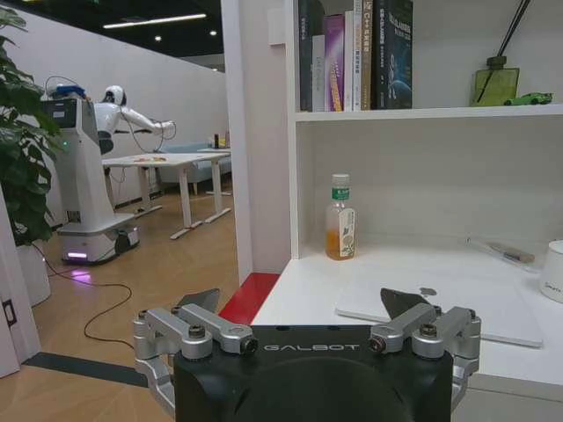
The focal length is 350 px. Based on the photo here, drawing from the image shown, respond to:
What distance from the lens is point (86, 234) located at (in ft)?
8.159

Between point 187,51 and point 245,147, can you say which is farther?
point 187,51

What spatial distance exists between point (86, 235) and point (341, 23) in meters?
2.423

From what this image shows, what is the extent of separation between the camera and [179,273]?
238.4cm

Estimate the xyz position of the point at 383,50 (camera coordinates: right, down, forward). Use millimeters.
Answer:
(197, -325, 679)

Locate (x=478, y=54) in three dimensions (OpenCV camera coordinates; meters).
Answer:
(0.446, -0.369, 0.786)

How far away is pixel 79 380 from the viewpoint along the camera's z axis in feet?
4.620

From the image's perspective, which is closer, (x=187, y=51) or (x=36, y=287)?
(x=36, y=287)

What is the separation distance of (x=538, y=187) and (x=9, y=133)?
7.076ft

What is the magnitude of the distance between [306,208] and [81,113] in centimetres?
220.0

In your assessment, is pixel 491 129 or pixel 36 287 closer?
pixel 491 129

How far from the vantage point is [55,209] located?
333.0 cm

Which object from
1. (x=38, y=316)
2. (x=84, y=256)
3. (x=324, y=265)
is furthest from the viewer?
(x=84, y=256)

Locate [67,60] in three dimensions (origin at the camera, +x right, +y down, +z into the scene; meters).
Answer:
(-2.145, -1.543, 3.409)

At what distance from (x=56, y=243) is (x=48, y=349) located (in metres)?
1.734

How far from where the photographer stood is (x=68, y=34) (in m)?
3.417

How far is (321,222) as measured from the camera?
98.1 centimetres

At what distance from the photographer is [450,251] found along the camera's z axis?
806 mm

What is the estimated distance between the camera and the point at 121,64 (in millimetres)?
4087

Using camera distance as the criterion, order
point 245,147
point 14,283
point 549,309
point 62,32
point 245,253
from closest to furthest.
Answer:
point 549,309, point 245,147, point 245,253, point 14,283, point 62,32

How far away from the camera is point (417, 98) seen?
0.840 metres

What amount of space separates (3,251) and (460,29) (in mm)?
1784

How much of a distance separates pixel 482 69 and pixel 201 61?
6105 millimetres
